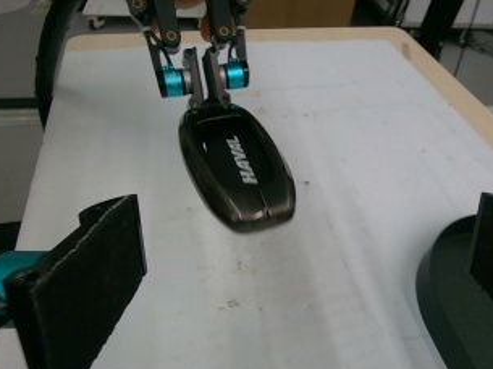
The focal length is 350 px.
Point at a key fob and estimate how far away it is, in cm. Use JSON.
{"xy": [238, 170], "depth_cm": 15.0}
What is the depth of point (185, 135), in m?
0.166
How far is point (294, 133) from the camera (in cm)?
40.8
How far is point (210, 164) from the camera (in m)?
0.151
